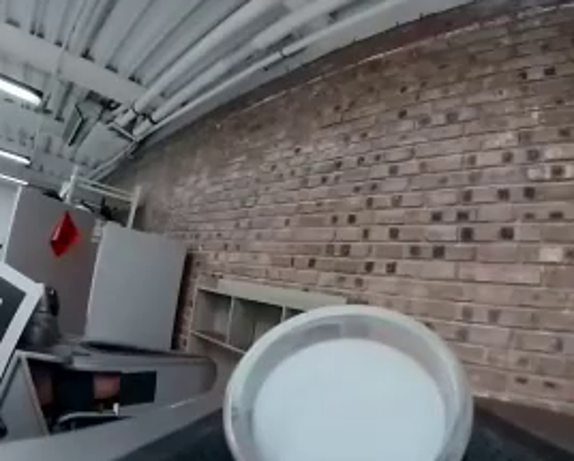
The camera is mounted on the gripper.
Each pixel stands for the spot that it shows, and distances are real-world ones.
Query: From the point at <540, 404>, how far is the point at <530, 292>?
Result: 291 mm
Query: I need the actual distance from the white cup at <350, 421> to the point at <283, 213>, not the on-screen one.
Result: 1392 mm
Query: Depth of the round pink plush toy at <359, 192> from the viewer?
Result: not in this picture
